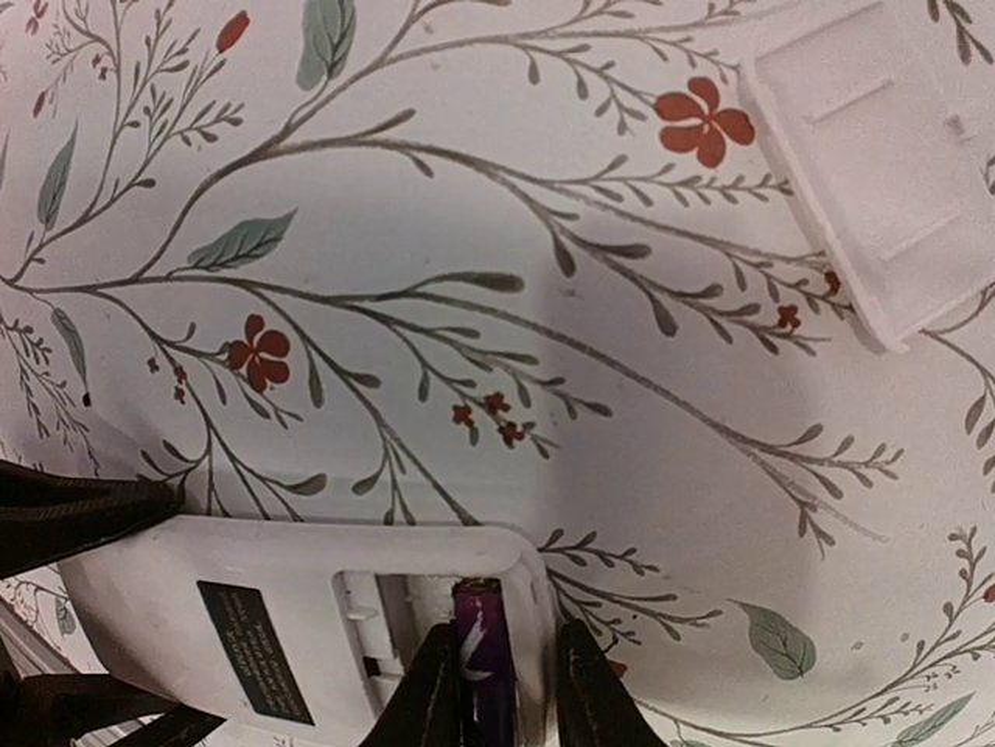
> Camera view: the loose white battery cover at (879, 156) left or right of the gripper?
right
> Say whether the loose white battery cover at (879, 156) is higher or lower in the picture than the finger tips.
higher
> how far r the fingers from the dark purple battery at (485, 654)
1.4 centimetres
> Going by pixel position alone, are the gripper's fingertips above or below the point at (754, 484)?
below
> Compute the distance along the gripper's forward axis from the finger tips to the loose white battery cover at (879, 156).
0.7 centimetres
